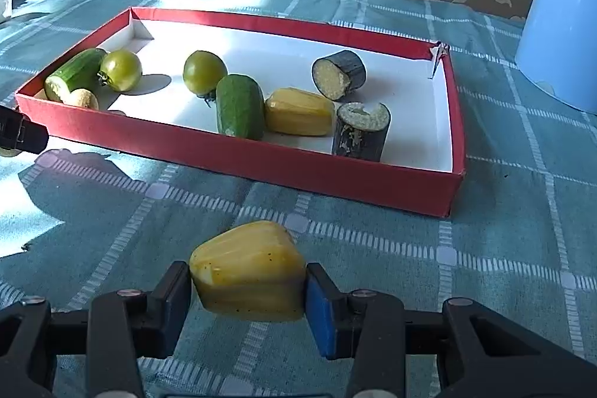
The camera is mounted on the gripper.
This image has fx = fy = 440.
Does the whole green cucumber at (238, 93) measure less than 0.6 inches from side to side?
No
